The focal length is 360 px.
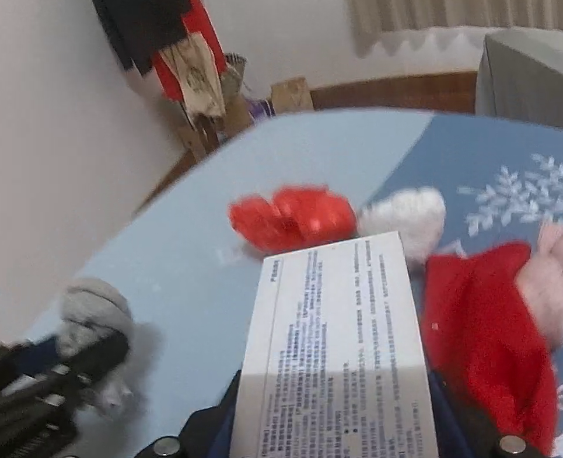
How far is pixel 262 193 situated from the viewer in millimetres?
349

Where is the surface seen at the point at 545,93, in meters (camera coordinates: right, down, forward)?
(0.767, -0.456, 0.821)

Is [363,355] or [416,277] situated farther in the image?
[416,277]

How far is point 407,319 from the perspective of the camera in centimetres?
10.2

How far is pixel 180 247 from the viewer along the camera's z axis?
0.322m

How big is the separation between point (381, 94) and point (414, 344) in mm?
2152

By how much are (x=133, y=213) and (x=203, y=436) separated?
148.3 cm

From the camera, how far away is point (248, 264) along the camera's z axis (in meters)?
0.267

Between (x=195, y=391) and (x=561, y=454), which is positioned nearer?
(x=561, y=454)

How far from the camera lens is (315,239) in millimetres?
217

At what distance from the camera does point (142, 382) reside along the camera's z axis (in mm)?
207

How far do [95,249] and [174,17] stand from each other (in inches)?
33.41

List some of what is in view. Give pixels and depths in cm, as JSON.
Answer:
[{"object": "red garment", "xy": [490, 353], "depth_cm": 11.8}, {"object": "white printed carton", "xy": [339, 370], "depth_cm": 9.5}]

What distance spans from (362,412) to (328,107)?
2200 millimetres

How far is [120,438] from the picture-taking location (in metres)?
0.176

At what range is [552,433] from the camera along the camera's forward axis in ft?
0.289

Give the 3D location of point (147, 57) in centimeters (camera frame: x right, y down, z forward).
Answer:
(-50.6, -63.6, 115.0)

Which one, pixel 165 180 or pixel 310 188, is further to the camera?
pixel 165 180
